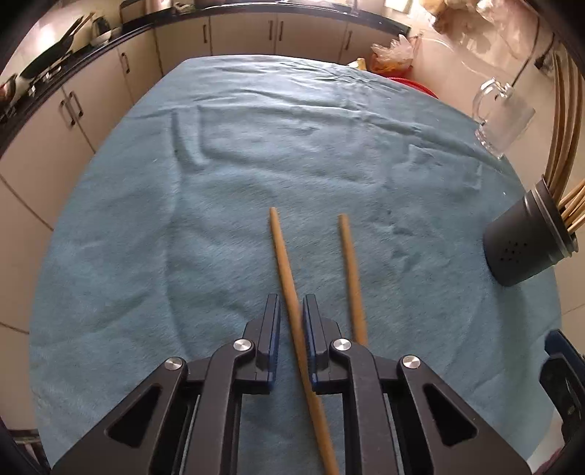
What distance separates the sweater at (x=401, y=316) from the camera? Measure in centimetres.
not visible

